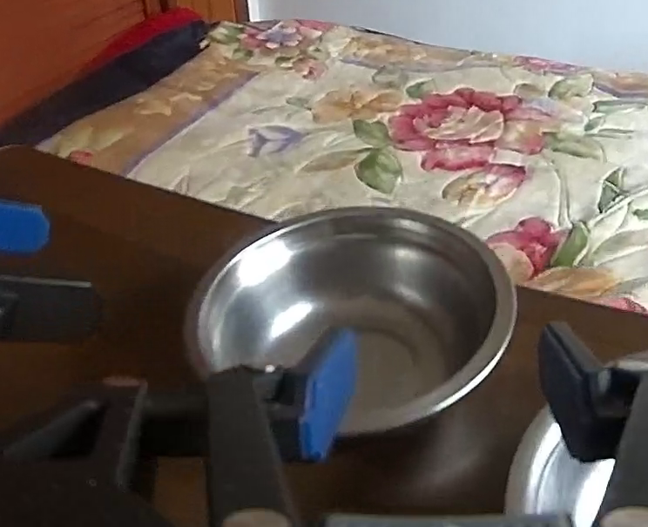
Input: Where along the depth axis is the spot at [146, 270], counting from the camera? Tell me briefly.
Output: Maybe 347 millimetres.
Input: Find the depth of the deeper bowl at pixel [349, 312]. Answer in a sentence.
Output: Its depth is about 288 millimetres.
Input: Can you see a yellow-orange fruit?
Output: no
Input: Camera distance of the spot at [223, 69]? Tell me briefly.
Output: Close to 1175 millimetres.
